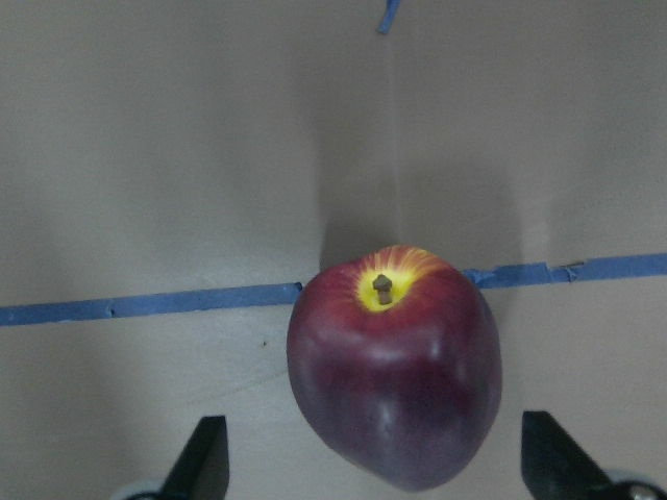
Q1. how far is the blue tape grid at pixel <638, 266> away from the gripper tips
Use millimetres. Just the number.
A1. 127

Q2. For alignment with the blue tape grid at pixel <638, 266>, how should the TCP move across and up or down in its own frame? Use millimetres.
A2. right 111, then up 47

